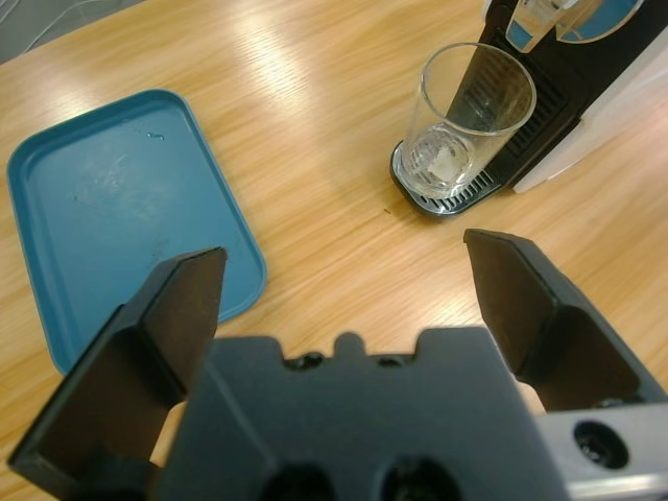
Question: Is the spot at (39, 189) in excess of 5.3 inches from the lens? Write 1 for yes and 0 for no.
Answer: 1

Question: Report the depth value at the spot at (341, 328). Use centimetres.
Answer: It's roughly 25.6 centimetres from the lens.

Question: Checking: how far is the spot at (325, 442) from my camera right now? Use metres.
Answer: Somewhere near 0.043 metres.

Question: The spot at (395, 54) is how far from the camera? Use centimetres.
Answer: Somewhere near 33.8 centimetres.

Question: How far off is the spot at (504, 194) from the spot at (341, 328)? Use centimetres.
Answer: Just about 20.2 centimetres.

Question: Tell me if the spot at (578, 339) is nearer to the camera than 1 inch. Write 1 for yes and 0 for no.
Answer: 0

